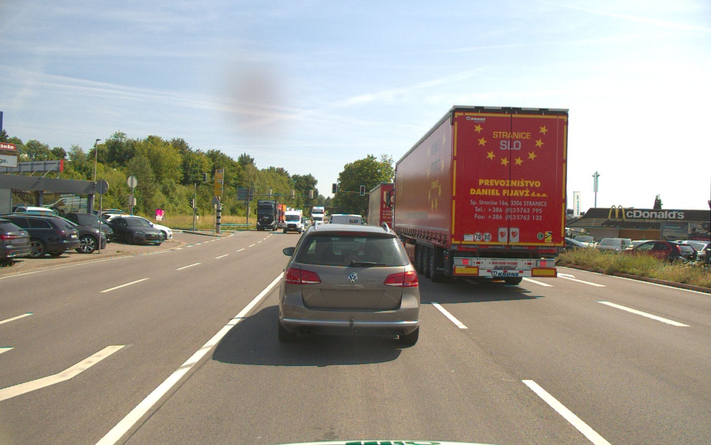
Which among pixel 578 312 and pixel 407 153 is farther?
pixel 407 153

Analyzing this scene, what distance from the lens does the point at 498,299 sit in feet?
40.7

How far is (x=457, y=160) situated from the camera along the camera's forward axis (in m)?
12.6

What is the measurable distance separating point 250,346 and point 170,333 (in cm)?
155

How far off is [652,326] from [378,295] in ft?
17.1

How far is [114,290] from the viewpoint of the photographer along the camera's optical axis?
527 inches

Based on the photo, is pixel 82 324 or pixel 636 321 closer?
pixel 82 324

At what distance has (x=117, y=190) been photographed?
235ft

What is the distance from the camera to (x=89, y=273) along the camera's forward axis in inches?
669

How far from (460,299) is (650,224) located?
47.2 m

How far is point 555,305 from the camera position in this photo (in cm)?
1170

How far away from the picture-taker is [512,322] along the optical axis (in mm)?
9494

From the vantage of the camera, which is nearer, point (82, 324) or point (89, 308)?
point (82, 324)

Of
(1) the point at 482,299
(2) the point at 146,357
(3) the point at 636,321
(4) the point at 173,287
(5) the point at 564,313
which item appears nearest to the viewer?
(2) the point at 146,357

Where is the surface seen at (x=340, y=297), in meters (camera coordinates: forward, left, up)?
(6.60, 0.23, -0.83)

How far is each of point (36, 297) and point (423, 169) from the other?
1070cm

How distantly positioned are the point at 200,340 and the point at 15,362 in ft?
6.72

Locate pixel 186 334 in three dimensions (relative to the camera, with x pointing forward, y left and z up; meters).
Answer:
(8.02, 2.35, -1.48)

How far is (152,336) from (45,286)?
762 centimetres

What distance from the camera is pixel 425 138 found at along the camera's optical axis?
57.3 ft

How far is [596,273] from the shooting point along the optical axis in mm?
19783

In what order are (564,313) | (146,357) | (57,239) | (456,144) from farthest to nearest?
(57,239) > (456,144) > (564,313) > (146,357)

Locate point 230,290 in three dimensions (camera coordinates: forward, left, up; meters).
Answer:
(13.03, 2.85, -1.50)
